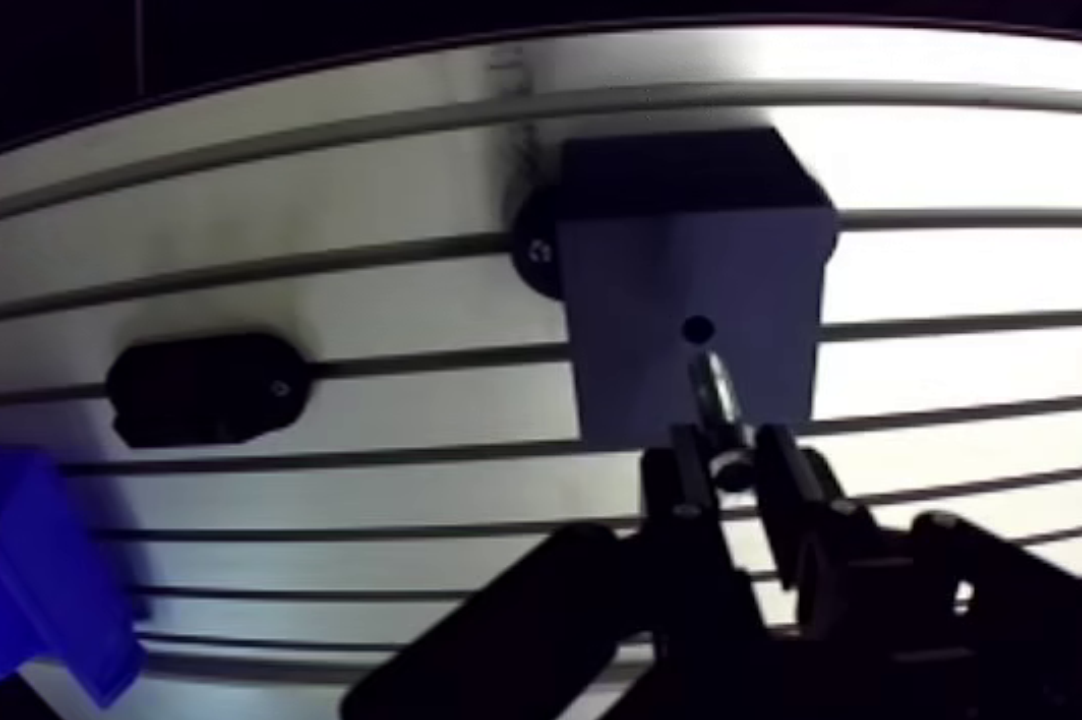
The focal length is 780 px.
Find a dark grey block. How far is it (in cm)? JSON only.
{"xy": [690, 234], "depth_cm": 20.6}
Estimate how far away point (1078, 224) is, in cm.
27.7
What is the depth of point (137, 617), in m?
0.430
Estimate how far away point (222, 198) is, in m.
0.269
